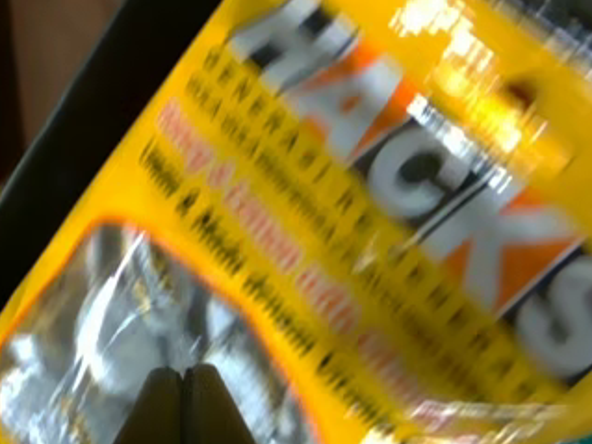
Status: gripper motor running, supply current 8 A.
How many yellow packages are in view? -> One
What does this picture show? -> It shows a close-up of a shiny yellow bag with large printed letters and a clear window, with dark gripper fingers at the bottom edge.
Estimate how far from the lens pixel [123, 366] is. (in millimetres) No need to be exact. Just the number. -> 132
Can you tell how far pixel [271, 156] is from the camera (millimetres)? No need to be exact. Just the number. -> 123
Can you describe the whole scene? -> A glossy yellow package fills most of the view, tilted at an angle, with large pale letters on black and orange blocks and smaller lines of text. A clear window outlined in orange shows shiny, silvery contents. Dark gripper fingers point in from the bottom, and a black edge and a brownish surface are at the upper left.
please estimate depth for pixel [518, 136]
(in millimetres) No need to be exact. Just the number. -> 119
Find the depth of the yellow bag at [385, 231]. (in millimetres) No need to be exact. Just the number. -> 119
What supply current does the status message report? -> 8 A
